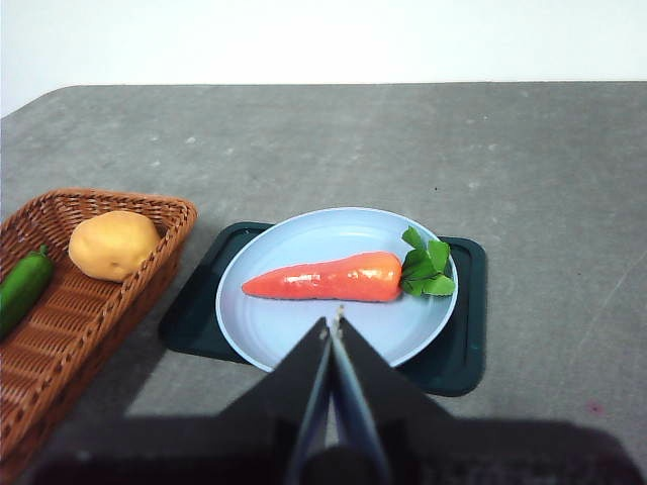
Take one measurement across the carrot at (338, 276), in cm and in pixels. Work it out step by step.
Real size ≈ 12.5 cm
Edge pixels: (255, 276), (399, 276)
Apparent size = 399 - 255 = 144 px
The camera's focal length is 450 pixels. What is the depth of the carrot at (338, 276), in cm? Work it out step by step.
Distance from the camera = focal length × real size / apparent size = 450 × 12.5 / 144 = 39.1 cm
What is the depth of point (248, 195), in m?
0.546
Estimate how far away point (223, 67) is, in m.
0.806
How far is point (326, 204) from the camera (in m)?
0.514
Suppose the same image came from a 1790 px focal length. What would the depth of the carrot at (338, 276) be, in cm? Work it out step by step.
Distance from the camera = focal length × real size / apparent size = 1790 × 12.5 / 144 = 155.4 cm
